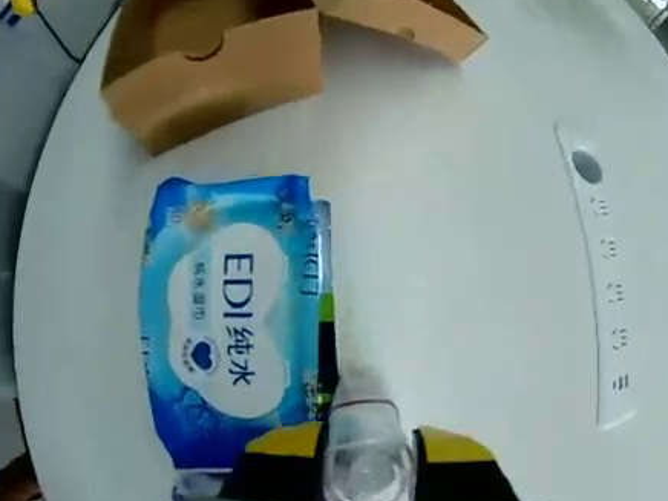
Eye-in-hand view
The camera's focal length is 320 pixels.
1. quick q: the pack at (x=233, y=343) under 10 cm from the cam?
no
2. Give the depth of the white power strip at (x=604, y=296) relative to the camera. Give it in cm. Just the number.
21.0
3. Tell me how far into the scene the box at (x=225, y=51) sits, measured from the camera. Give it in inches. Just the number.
6.9
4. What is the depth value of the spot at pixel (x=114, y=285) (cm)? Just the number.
21.2
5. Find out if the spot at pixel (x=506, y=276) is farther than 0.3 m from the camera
no
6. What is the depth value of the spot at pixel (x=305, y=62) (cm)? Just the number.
21.0
